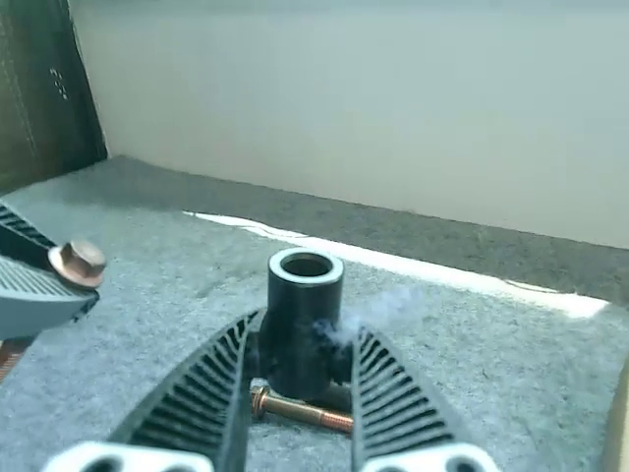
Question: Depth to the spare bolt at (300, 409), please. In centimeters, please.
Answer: 26.0 cm

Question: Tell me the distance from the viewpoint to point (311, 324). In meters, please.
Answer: 0.108 m

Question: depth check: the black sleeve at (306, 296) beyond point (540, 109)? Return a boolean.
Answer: False

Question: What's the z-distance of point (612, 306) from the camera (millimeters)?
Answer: 340 mm

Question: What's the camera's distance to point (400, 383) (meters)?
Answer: 0.095 m

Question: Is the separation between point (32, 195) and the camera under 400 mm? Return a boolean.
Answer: False

